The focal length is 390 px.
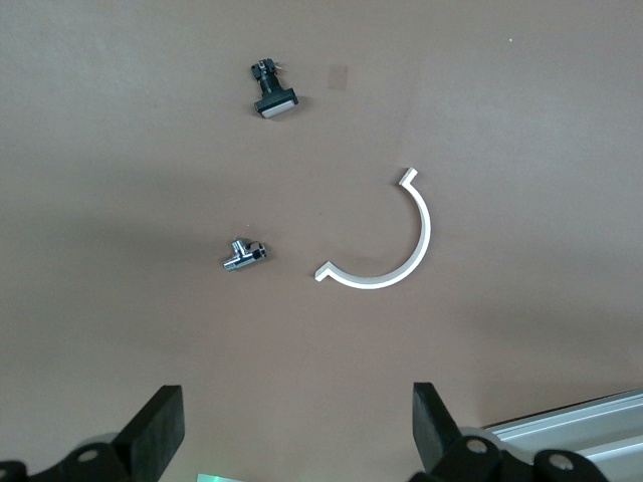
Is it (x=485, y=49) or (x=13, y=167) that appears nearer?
(x=485, y=49)

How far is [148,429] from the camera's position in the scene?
12.0 cm

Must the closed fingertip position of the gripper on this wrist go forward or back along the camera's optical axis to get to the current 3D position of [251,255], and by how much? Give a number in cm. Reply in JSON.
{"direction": "forward", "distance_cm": 36.1}

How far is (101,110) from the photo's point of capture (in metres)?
0.499

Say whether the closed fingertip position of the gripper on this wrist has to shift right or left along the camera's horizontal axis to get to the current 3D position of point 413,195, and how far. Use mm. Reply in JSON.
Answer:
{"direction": "right", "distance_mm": 126}

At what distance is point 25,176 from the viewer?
520 mm

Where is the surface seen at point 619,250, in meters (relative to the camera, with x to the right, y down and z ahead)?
(0.409, 0.007, 0.535)

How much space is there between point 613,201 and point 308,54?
44.6 cm

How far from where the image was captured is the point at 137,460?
114 mm

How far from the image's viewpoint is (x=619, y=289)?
1.801ft

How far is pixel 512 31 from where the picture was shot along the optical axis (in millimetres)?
470

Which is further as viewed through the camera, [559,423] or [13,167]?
[559,423]

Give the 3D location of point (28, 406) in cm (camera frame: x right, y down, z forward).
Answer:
(-46.6, 25.3, 60.8)

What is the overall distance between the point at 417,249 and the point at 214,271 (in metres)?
0.283

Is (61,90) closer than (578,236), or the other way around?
(61,90)

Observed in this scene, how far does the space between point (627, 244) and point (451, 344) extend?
27.8 centimetres

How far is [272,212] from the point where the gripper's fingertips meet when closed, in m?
0.384

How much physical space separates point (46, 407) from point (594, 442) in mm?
834

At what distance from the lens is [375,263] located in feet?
1.785

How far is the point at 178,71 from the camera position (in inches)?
19.16

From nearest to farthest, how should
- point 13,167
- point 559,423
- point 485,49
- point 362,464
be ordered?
point 485,49
point 13,167
point 559,423
point 362,464

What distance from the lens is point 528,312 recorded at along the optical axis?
1.835 ft

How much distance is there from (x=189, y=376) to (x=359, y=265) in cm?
31.0

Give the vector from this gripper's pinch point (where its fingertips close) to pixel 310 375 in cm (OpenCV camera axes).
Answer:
(-1.0, 13.4, 42.4)

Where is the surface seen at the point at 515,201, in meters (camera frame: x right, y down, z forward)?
(0.257, -0.059, 0.521)

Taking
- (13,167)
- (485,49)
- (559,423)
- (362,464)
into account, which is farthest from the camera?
(362,464)

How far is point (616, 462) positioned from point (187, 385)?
1.986 feet
